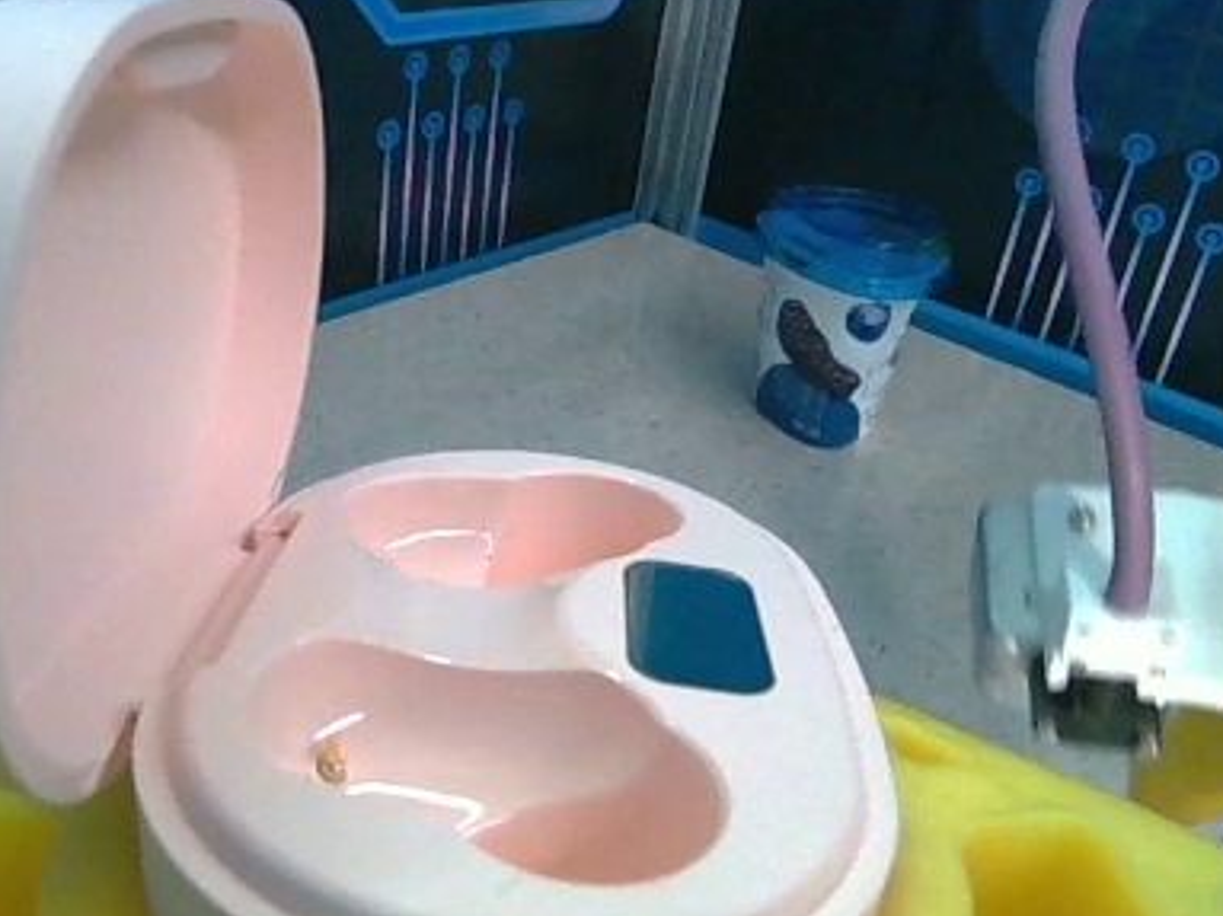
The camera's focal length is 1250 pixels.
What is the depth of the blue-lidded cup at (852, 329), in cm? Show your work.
Actual size ≈ 12.5 cm
Opposite edges: (852, 189), (852, 438)
Size in the image = 438 - 189 = 249 px
Distance from the camera = focal length × actual size / size in the image = 1250 × 12.5 / 249 = 62.8 cm
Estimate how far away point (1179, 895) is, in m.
0.061
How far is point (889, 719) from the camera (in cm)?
7.8
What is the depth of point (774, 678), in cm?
6.9
